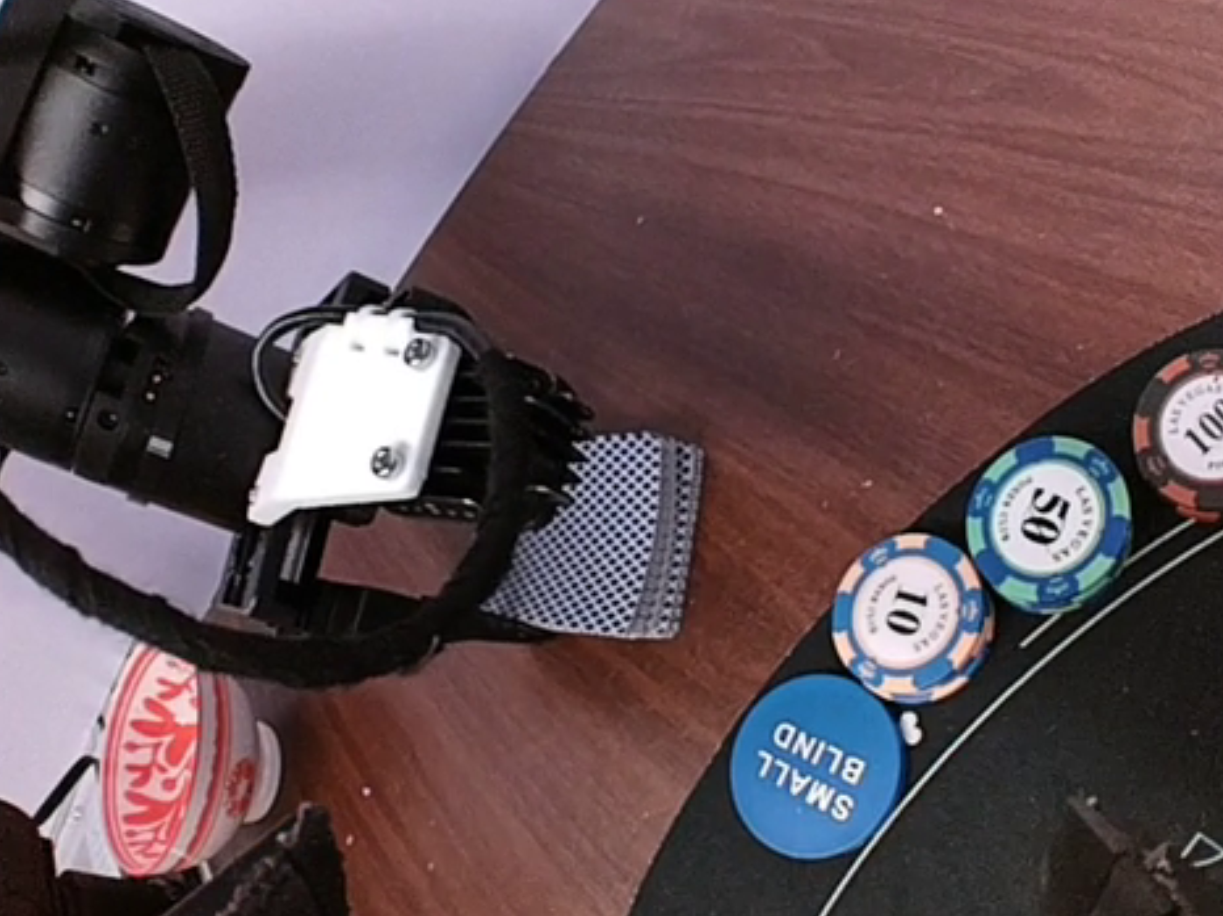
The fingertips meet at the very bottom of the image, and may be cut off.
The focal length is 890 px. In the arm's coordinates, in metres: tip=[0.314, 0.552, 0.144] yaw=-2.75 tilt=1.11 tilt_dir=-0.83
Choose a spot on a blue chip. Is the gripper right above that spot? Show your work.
Blue chip: pixel (817, 749)
Spot straight below the gripper: (1007, 870)
Error right in the image ≈ -0.044 m
Error up in the image ≈ 0.037 m
Image right, in the arm's axes = (cos(yaw), sin(yaw)) = (cos(-2.75), sin(-2.75)) = (-0.924, -0.382)
Image up, in the arm's axes = (-sin(yaw), cos(yaw)) = (0.382, -0.924)
Move = error right · image right + error up · image up = -0.044 · (-0.924, -0.382) + 0.037 · (0.382, -0.924) = (0.055, -0.017) m
Goal = tip + move = (0.314, 0.552) + (0.055, -0.017) = (0.369, 0.535) m
Length of the move = √(0.055² + (-0.017)²) = 0.058 m
Lined up (within 0.02 m)? 0.058 ≥ 0.02, so no
